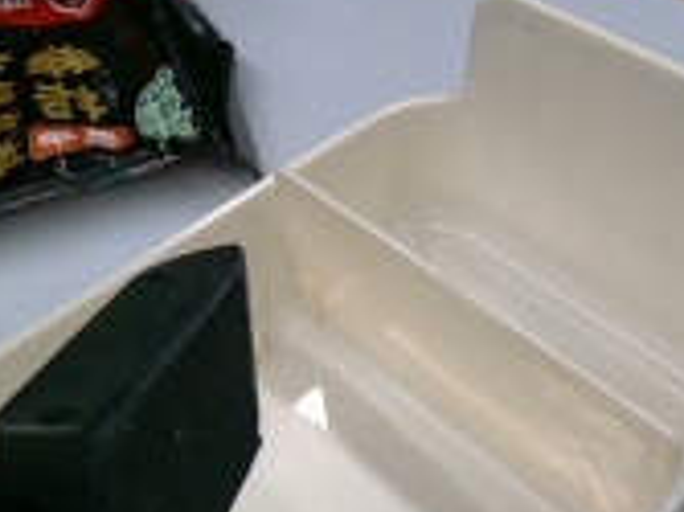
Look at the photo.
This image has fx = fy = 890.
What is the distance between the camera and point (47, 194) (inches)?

12.8

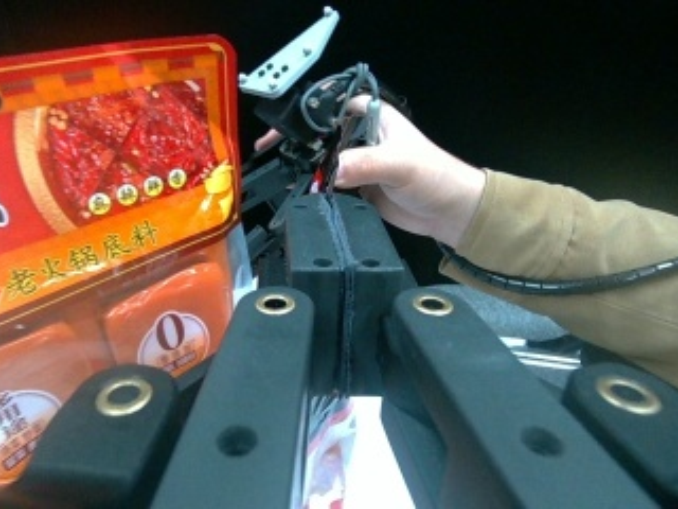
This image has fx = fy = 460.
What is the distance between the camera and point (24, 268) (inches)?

6.2

